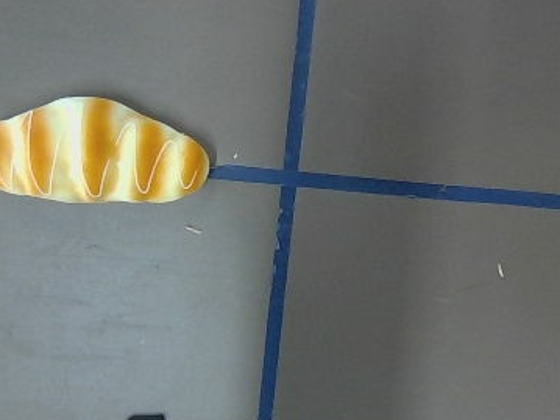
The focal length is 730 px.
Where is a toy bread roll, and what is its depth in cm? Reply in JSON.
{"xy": [89, 152], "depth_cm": 41.2}
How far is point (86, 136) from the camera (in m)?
0.41
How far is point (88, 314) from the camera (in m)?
0.47
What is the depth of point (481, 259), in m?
0.48
